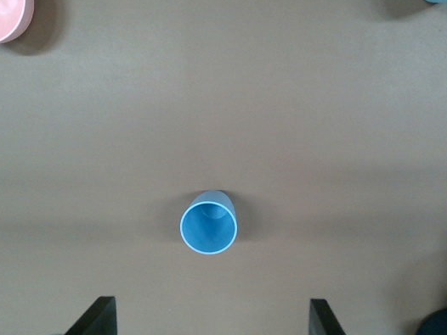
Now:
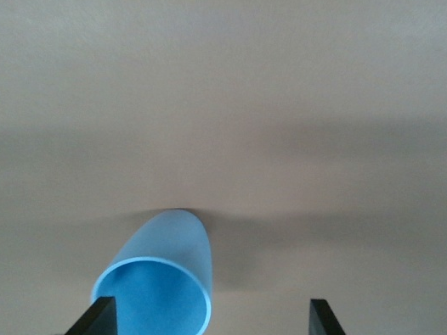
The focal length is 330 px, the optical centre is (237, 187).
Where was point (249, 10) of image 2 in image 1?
[256, 85]
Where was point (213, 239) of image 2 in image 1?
[235, 208]
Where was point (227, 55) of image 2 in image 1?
[245, 107]
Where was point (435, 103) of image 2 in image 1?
[355, 132]
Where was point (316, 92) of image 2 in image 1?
[291, 126]
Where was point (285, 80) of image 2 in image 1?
[275, 120]
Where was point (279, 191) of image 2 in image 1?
[272, 179]
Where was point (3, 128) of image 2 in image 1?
[125, 144]
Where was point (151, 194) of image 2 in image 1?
[201, 181]
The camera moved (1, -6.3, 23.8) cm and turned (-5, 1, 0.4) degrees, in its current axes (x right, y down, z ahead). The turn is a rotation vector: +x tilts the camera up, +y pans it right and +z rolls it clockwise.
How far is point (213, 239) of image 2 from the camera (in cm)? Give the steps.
Same point in image 1: (235, 208)
Lens distortion: small
Without the rotation = (235, 208) rotated by (5, -1, -0.4) degrees = (229, 179)
Shift in y = 179 - 239 = -60 px
Pixels from centre = 179 - 187 = -8 px
Depth = (focal length · move down - pixels from centre · move ahead) / shift = (330 · (-6.3) - (-8) · 23.8) / (-60) = (-2079 - (-190.4)) / (-60) = -1888.6 / (-60) = 31.5 cm
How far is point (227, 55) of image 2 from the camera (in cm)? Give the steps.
Same point in image 1: (245, 107)
Lens distortion: small
Without the rotation = (245, 107) rotated by (5, -1, -0.4) degrees = (239, 76)
Shift in y = 76 - 55 = 21 px
Pixels from centre = 76 - 187 = -111 px
Depth = (focal length · move down - pixels from centre · move ahead) / shift = (330 · (-6.3) - (-111) · 23.8) / 21 = (-2079 - (-2641.8)) / 21 = 562.8 / 21 = 26.8 cm
